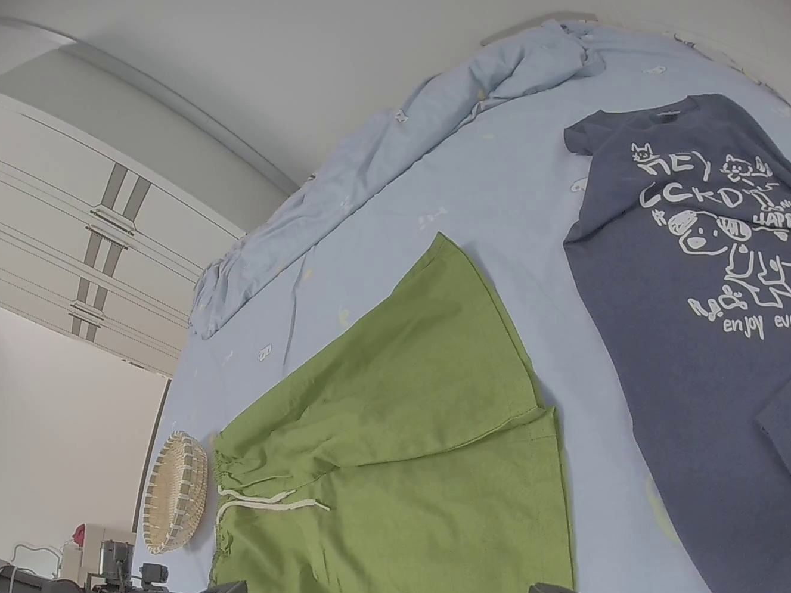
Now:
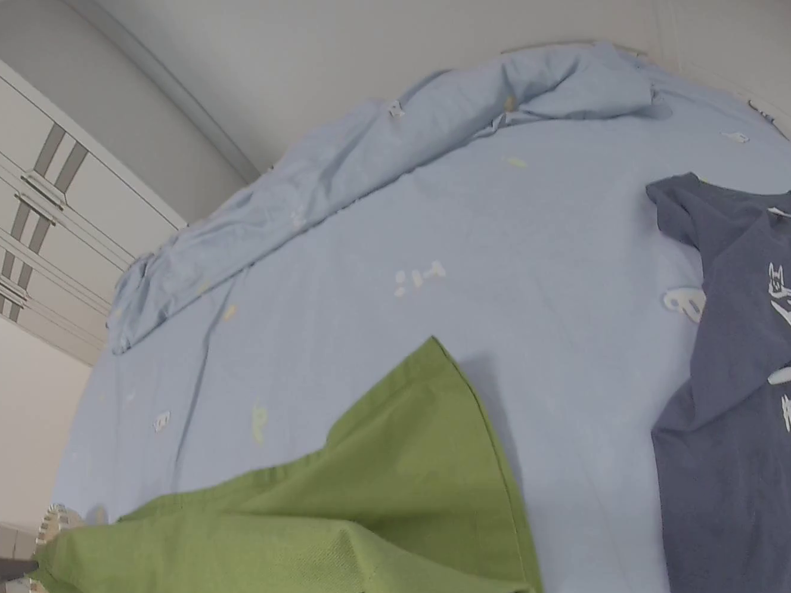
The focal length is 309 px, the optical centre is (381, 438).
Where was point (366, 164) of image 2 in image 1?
[388, 158]
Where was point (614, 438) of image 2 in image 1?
[542, 255]
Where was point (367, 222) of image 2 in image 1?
[396, 196]
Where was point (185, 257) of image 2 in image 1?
[258, 250]
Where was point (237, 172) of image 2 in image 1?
[277, 185]
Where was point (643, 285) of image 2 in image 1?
[559, 184]
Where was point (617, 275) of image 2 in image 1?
[544, 184]
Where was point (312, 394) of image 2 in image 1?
[376, 292]
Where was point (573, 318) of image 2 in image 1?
[518, 211]
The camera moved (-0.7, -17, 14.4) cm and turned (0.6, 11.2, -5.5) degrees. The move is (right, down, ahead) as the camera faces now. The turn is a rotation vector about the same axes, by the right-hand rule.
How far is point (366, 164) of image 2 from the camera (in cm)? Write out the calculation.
Match in image 1: (388, 158)
Lens distortion: too large to triangulate
Estimated depth ≈ 35.9 cm
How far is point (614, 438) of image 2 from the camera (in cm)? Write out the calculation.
Match in image 1: (542, 255)
Lens distortion: too large to triangulate
Estimated depth ≈ 15.2 cm
